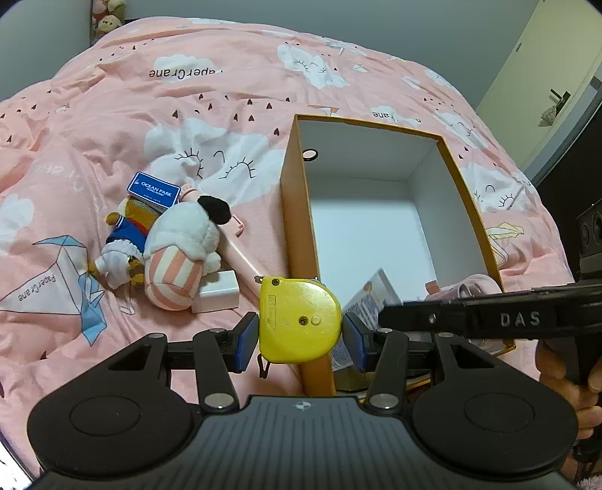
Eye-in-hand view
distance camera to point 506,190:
46.0 centimeters.
